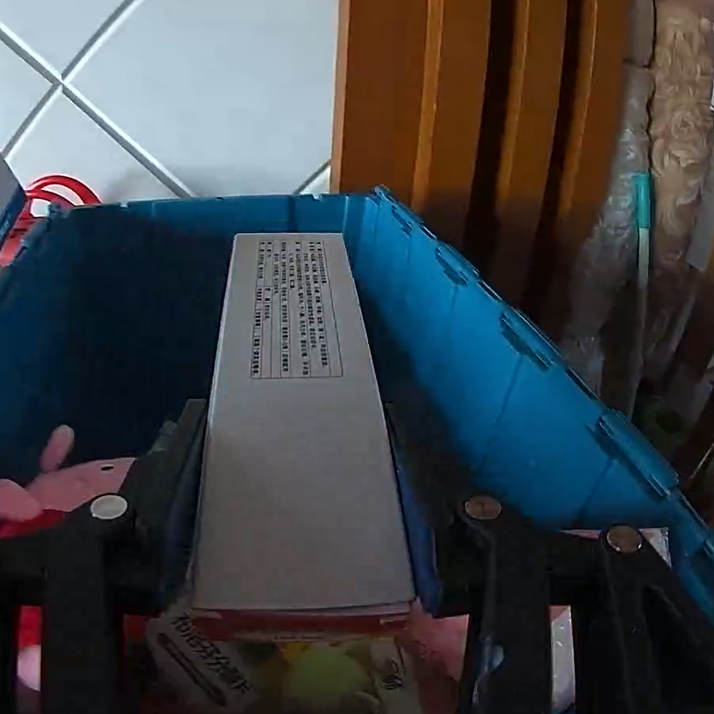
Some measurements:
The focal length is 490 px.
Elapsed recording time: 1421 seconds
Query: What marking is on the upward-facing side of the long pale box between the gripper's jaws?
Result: It has a rectangular outlined panel filled with lines of small dark printed text.
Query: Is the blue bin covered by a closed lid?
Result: No, it's open.
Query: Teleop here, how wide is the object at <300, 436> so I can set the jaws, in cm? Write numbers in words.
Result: Four centimetres
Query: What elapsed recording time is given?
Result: The elapsed recording time is 1421 seconds.
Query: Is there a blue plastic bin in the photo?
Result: Yes, a blue plastic bin is in view.
